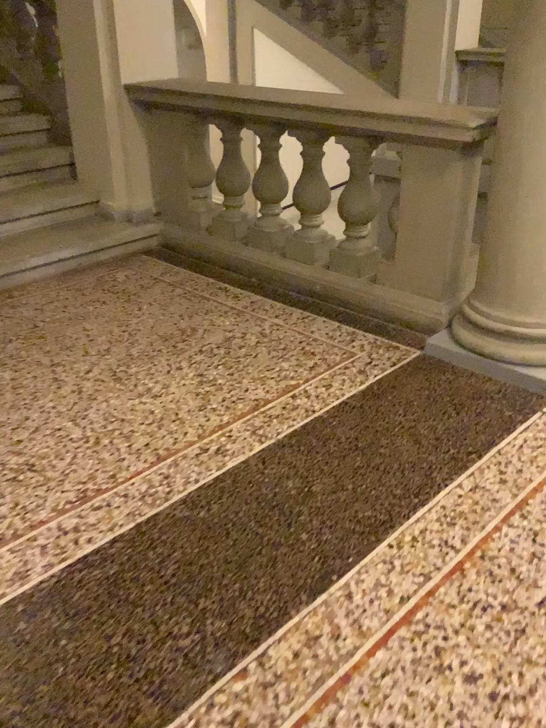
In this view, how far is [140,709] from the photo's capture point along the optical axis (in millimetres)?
1401

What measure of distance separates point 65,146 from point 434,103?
2.64 metres

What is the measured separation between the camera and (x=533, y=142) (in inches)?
90.5

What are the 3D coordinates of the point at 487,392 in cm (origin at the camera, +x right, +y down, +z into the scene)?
(78, 11, 255)

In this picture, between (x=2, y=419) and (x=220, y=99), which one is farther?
(x=220, y=99)

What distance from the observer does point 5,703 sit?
1.42 m

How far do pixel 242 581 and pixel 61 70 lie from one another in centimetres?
327

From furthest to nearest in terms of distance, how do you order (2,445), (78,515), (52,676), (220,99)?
(220,99), (2,445), (78,515), (52,676)

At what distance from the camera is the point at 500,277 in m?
2.56

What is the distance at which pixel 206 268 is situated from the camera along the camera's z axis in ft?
12.3

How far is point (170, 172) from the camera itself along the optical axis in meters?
3.76

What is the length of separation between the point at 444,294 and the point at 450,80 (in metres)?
0.79

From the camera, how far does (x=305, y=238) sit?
3.39 meters

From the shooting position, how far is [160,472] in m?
2.13

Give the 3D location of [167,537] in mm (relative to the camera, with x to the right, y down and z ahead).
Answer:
(-281, 464, 1867)

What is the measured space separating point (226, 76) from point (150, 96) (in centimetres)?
40

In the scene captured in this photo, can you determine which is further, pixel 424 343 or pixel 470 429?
pixel 424 343

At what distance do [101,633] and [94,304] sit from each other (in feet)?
6.63

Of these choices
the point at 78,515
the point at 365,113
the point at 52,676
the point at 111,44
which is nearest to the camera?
the point at 52,676

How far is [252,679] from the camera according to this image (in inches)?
57.9

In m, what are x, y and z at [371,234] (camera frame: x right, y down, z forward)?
(0.43, -0.56, 3.07)

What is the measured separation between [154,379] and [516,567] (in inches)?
57.2

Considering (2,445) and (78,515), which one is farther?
(2,445)
